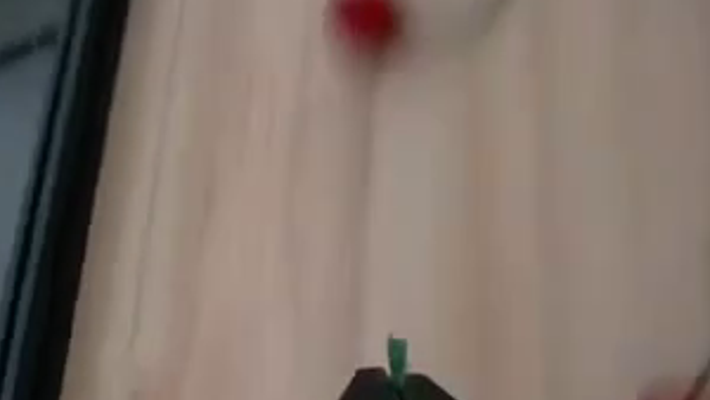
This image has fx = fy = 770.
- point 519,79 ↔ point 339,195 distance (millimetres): 62
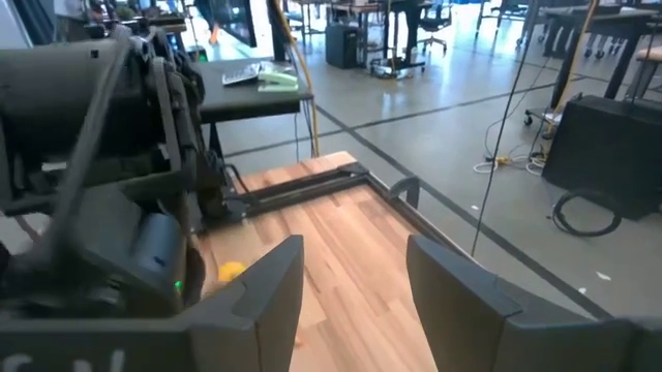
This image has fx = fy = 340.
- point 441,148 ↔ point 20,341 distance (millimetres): 3000
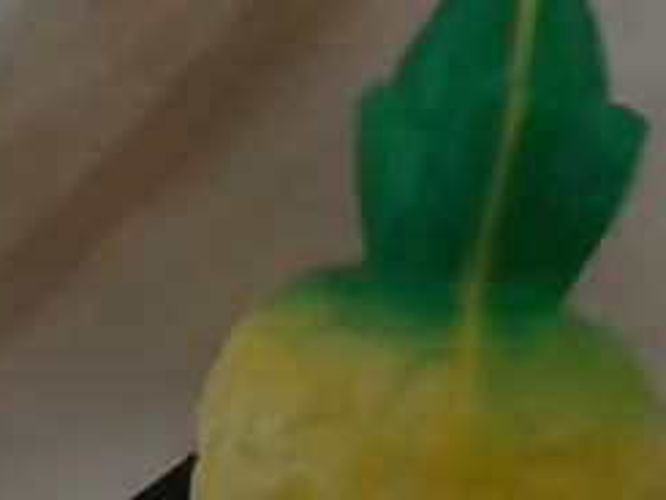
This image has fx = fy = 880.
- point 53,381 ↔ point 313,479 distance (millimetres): 54
